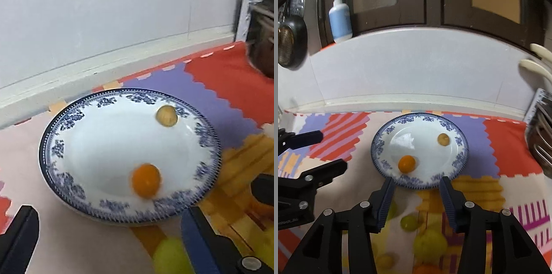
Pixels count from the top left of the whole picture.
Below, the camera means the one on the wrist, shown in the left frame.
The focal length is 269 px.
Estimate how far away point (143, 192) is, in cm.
27.3
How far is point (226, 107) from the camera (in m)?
0.385
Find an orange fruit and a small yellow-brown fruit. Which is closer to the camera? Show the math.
Orange fruit: at (146, 180), depth ≈ 27.3 cm
Small yellow-brown fruit: at (166, 115), depth ≈ 34.7 cm
Compare the depths: 27.3 < 34.7
Closer: orange fruit
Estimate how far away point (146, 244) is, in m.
0.244
